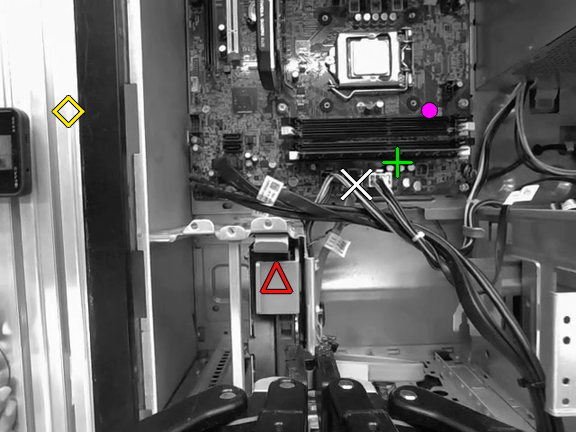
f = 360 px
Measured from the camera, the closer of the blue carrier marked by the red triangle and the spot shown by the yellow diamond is the blue carrier marked by the red triangle.
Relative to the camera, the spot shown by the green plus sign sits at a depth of 304 mm.
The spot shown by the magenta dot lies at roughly 306 mm from the camera.
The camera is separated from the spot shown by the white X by 271 mm.
